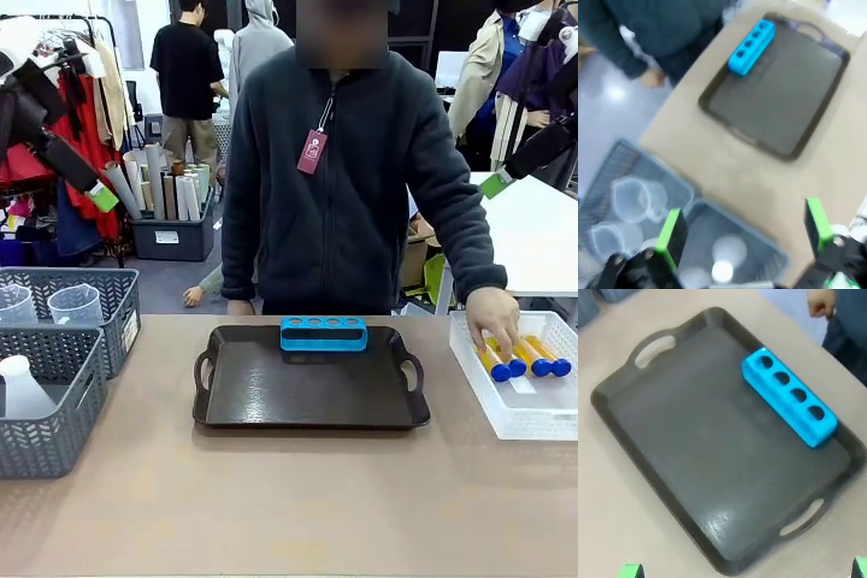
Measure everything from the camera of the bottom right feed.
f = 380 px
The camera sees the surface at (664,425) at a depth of 24.5 inches.
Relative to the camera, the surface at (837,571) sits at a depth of 20.2 inches.
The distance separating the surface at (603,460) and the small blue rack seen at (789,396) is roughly 12.4 inches.
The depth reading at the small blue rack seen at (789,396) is 21.9 inches.
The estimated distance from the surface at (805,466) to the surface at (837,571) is 6.5 inches.
